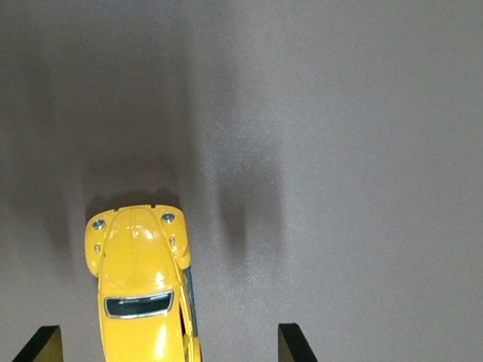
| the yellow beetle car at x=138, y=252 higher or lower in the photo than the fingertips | Higher. |
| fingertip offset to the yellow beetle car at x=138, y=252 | Left 1.3 centimeters; up 3.3 centimeters; forward 0.4 centimeters. |
